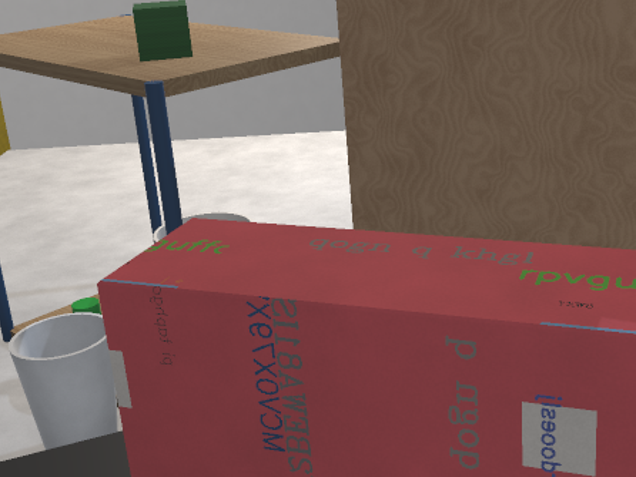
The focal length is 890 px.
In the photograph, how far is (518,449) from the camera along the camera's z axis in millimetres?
241

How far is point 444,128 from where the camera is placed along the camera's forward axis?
1.695 ft

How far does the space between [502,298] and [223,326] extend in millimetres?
81

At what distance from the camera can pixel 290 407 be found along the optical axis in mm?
266

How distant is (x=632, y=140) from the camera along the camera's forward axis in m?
0.459

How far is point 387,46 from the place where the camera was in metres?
0.517

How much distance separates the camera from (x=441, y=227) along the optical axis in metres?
0.542

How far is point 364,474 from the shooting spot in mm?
264

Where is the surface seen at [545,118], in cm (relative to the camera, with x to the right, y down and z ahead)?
(12.6, -6.6, 48.1)

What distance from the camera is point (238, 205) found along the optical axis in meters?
1.197

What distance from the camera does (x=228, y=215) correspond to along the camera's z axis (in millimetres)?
834

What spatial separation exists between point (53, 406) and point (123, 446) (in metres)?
0.133

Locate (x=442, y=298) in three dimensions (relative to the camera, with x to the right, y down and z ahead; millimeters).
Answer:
(34, 16, 244)

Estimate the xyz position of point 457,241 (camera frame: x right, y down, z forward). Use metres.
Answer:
(0.044, 0.001, 0.280)
